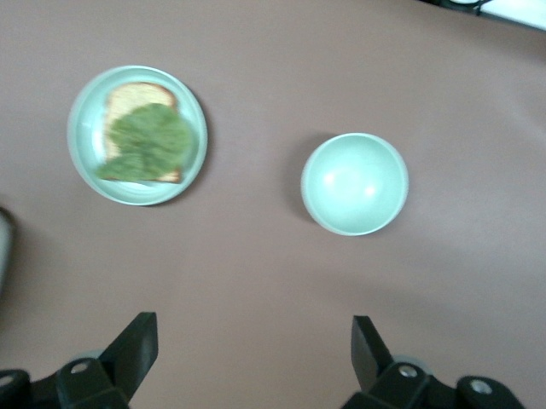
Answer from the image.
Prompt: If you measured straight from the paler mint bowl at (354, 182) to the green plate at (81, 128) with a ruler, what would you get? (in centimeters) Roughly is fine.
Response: 41 cm

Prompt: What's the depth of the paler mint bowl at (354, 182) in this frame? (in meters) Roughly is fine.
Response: 0.48 m

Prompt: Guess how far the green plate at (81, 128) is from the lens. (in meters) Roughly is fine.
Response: 0.48 m

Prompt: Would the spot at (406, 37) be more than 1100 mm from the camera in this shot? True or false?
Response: false

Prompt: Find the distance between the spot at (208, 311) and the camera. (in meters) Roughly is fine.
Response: 0.52 m

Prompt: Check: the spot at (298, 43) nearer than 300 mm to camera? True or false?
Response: false

